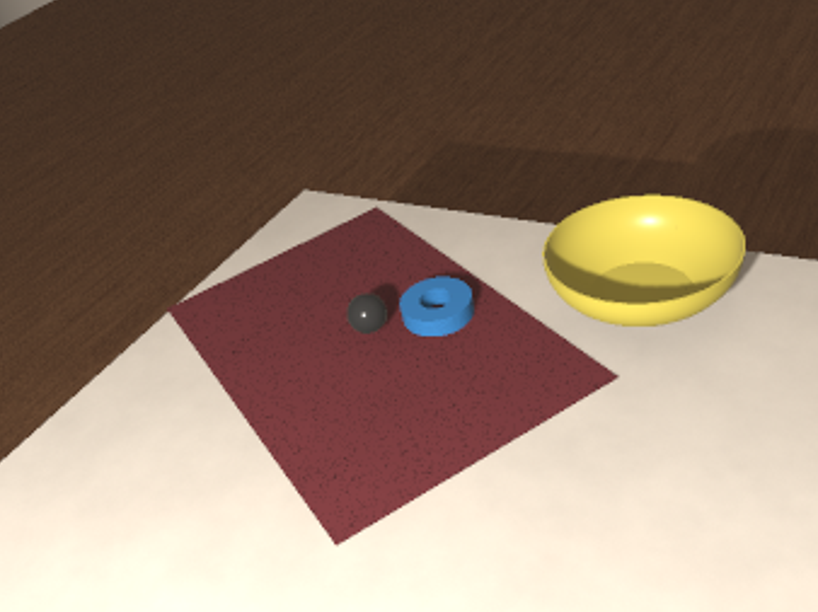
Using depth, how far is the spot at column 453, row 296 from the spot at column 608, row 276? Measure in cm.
15 cm
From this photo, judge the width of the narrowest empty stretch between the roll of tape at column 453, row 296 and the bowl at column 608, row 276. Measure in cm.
8 cm
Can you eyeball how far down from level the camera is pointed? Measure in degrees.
36°
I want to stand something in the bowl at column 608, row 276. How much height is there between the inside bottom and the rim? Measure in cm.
5 cm
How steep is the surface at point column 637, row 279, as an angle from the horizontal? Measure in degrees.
0°
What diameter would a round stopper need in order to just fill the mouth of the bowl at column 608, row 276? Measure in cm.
17 cm
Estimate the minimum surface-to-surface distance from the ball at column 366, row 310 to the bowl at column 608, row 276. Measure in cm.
16 cm
